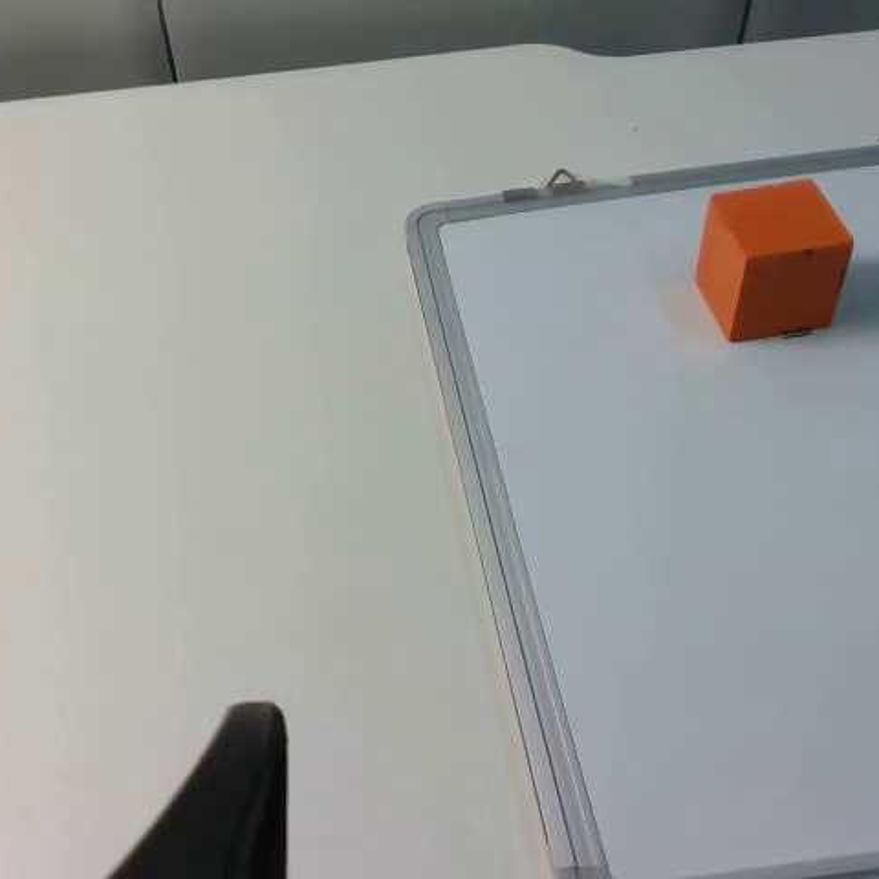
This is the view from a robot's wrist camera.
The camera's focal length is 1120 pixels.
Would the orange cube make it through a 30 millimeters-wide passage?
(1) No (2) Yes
(1)
